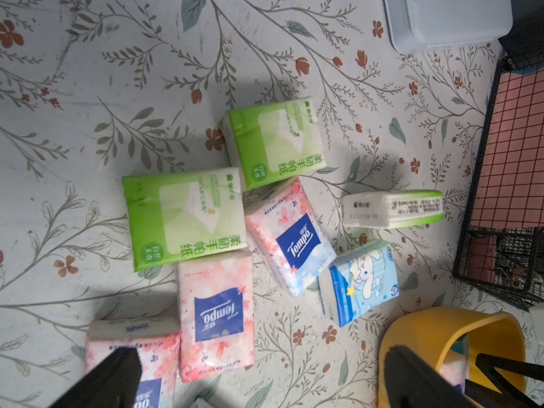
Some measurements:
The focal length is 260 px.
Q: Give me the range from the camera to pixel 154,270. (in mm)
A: 178 mm
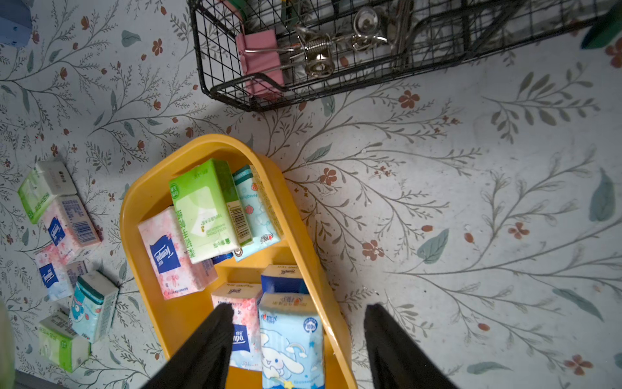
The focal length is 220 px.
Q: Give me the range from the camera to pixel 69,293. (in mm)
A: 315 mm
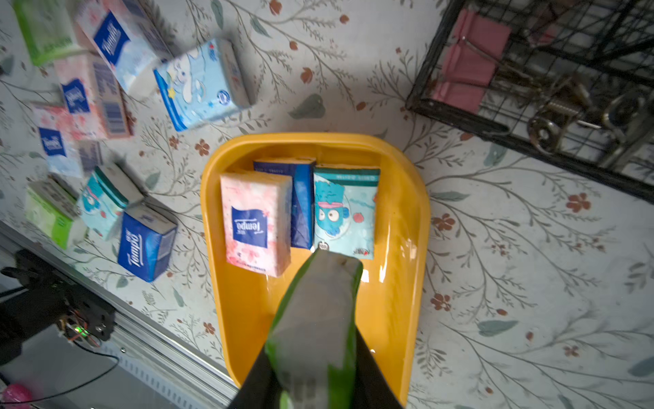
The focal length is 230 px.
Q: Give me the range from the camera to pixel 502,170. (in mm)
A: 182 mm
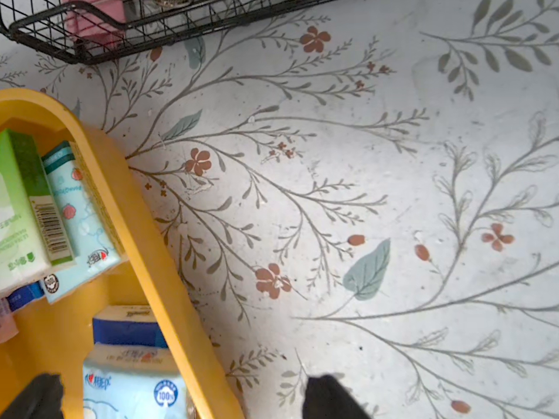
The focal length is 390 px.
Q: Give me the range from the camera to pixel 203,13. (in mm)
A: 227 mm
